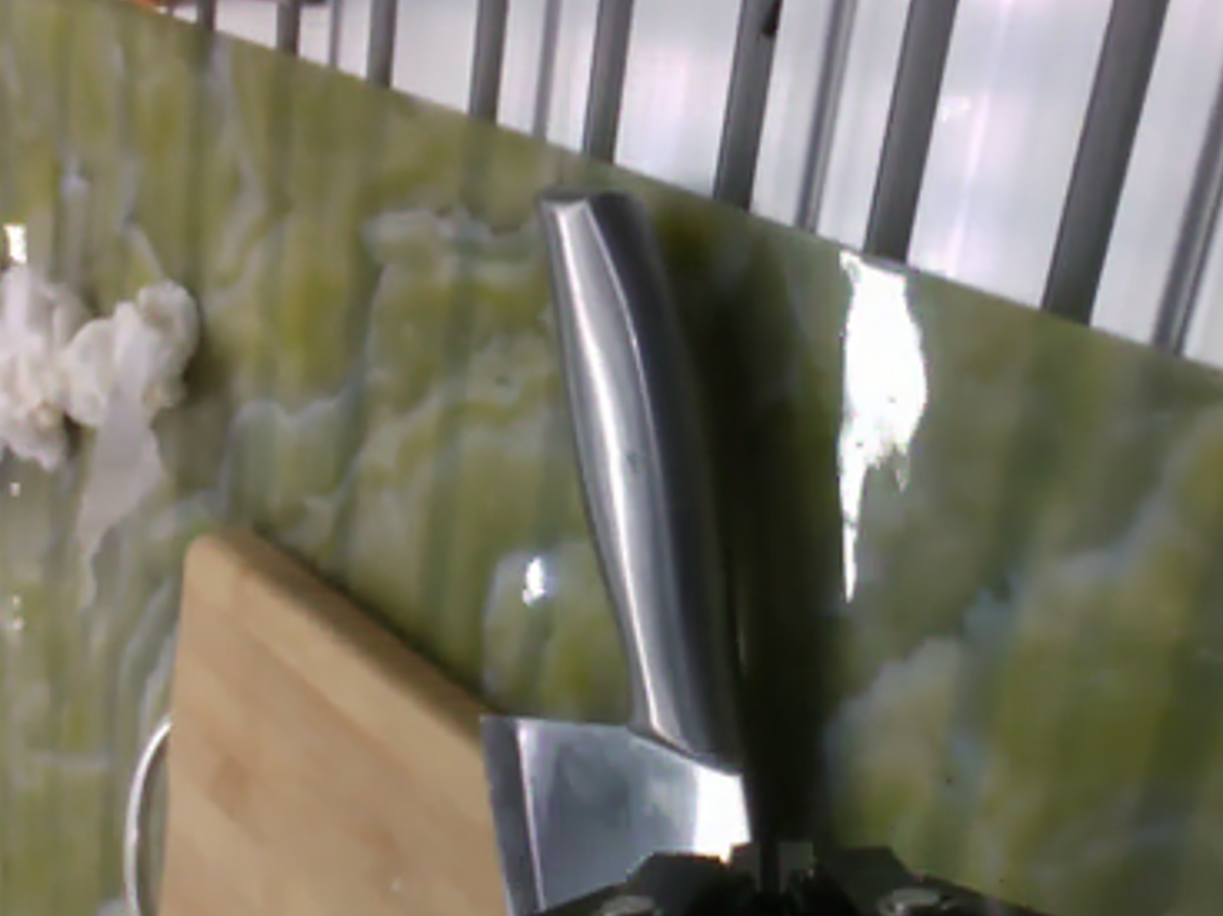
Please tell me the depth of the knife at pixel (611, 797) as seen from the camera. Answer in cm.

~32.0 cm.

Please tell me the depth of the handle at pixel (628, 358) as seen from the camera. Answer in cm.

~29.2 cm.

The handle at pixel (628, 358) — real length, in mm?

~111 mm.

